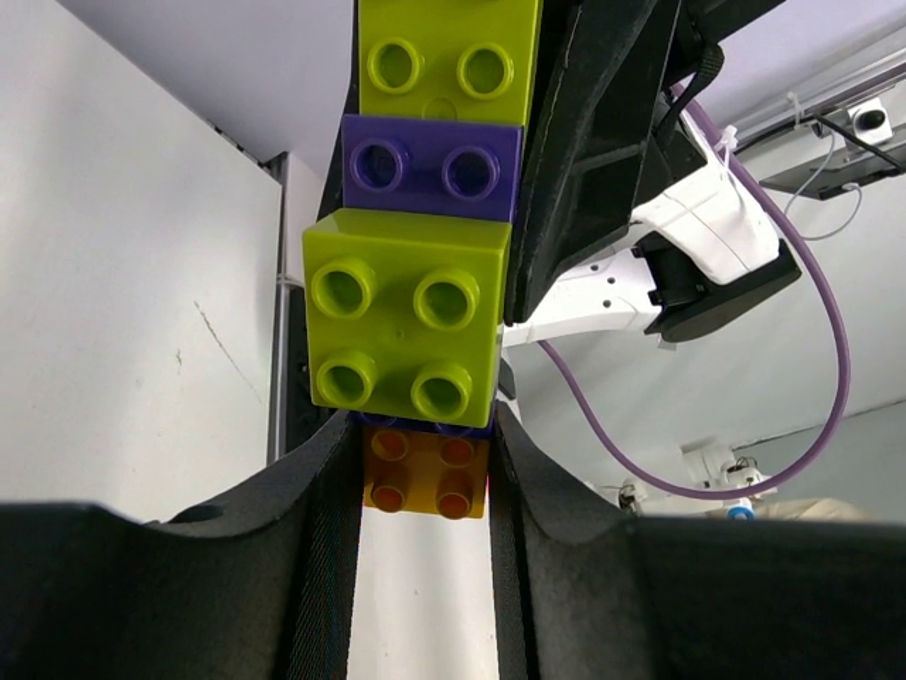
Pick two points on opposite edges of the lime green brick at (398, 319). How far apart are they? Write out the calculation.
Physical size ~ 3.5 cm
Endpoints: (390, 414), (408, 212)
Size in the image = sqrt((408 - 390)**2 + (414 - 212)**2) = 203 px
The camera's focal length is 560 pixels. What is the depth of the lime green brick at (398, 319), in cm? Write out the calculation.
Depth = focal length * physical size / size in the image = 560 * 3.5 / 203 = 9.7 cm
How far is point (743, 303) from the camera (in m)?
0.449
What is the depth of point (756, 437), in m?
2.083
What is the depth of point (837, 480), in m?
1.903
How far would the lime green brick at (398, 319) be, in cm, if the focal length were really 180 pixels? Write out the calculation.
Depth = focal length * physical size / size in the image = 180 * 3.5 / 203 = 3.1 cm
